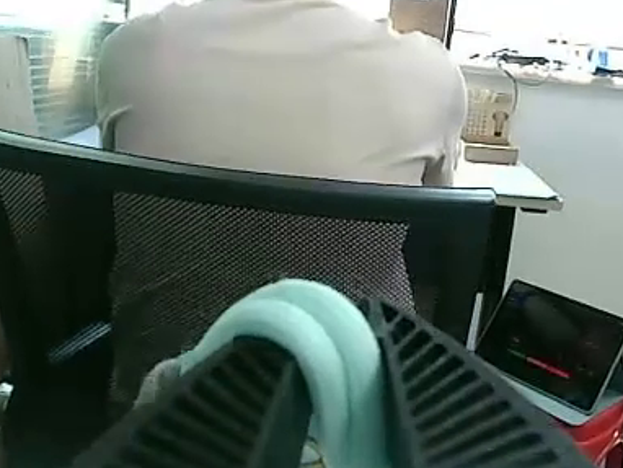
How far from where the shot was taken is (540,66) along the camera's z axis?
1825mm

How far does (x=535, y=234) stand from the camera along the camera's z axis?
191.1cm

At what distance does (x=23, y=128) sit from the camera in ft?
4.48

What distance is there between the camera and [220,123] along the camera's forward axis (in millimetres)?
765

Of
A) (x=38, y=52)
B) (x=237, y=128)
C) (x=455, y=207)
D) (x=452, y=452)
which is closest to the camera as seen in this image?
(x=452, y=452)

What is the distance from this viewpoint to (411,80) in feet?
2.59

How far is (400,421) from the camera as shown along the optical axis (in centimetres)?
10.0

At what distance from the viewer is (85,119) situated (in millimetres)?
1701

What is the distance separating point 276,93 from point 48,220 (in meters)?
0.25

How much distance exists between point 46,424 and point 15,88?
2.493 ft

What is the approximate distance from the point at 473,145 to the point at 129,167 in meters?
1.25

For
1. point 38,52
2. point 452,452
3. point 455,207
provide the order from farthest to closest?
point 38,52
point 455,207
point 452,452

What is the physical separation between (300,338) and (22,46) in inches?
53.95

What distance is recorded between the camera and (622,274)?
1911mm

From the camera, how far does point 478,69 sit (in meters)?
1.83

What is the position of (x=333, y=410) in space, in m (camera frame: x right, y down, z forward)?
(0.003, 0.027, 0.113)

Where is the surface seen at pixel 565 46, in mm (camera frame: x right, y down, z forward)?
(646, -479, 1809)

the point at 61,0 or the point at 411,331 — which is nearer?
the point at 411,331

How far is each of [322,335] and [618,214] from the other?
1.93 m

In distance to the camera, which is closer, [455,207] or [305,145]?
[455,207]

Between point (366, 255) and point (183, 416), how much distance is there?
20.04 inches

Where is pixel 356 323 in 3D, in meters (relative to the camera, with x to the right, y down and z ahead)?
(0.007, 0.015, 0.120)
